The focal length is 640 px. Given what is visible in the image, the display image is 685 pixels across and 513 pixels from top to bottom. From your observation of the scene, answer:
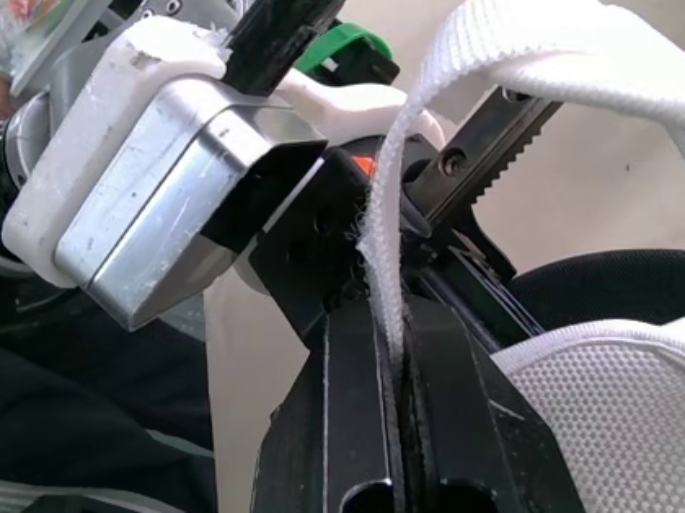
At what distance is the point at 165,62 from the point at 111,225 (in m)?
0.027

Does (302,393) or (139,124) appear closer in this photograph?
(302,393)

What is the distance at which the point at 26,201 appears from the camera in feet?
0.353

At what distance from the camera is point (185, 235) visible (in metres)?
0.099

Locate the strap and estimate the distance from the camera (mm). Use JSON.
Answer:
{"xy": [587, 54], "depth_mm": 64}

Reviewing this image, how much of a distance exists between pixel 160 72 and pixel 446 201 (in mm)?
63

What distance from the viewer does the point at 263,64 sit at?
10.5cm

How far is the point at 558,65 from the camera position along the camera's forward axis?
6.4 centimetres

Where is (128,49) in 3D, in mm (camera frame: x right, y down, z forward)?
(-33, -32, 97)

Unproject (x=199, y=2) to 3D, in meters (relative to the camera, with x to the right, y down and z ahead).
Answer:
(-0.041, -0.073, 0.183)

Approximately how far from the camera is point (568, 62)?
0.211 ft

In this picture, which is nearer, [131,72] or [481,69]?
[481,69]

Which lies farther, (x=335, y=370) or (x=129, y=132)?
(x=129, y=132)

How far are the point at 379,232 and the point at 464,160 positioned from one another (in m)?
0.050

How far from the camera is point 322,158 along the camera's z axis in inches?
5.00

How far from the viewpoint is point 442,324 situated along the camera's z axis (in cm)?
8.3

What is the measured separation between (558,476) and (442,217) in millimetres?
78

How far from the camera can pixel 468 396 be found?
69mm
